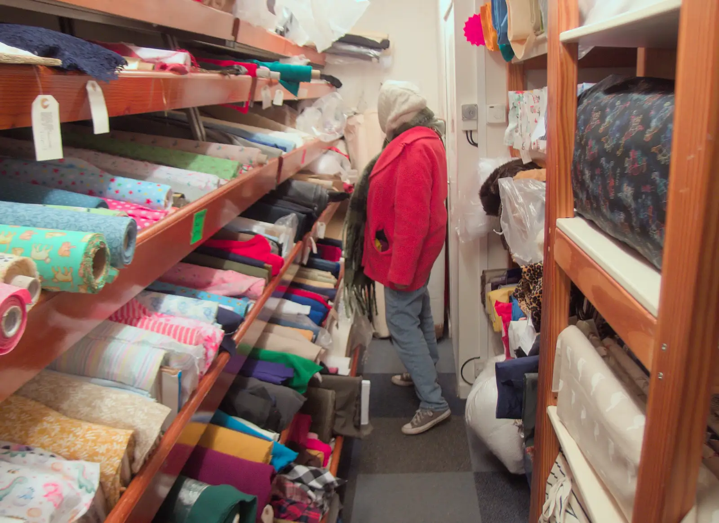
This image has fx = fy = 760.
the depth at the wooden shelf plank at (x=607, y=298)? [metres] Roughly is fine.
1.7
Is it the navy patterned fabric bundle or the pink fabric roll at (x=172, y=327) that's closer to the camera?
navy patterned fabric bundle
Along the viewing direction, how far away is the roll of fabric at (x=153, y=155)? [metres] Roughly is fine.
2.4
